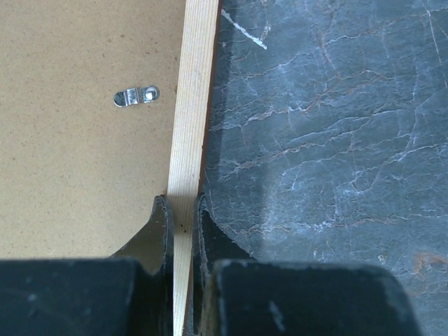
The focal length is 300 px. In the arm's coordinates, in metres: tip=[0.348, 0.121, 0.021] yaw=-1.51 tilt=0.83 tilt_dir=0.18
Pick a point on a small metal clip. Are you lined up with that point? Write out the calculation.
Small metal clip: at (133, 96)
Where the gripper would land if lowered straight down: (187, 200)
Gap right in the image ~ -0.027 m
Gap up in the image ~ 0.053 m
Image right, in the arm's axes = (cos(yaw), sin(yaw)) = (cos(-1.51), sin(-1.51)) = (0.061, -0.998)
Image up, in the arm's axes = (-sin(yaw), cos(yaw)) = (0.998, 0.061)
Move = gap right * image right + gap up * image up = -0.027 * (0.061, -0.998) + 0.053 * (0.998, 0.061) = (0.051, 0.030) m
Target = tip + move = (0.348, 0.121) + (0.051, 0.030) = (0.399, 0.151) m
Length of the move = sqrt(0.051**2 + 0.030**2) = 0.059 m
Lined up (within 0.02 m)? 0.059 >= 0.02, so no
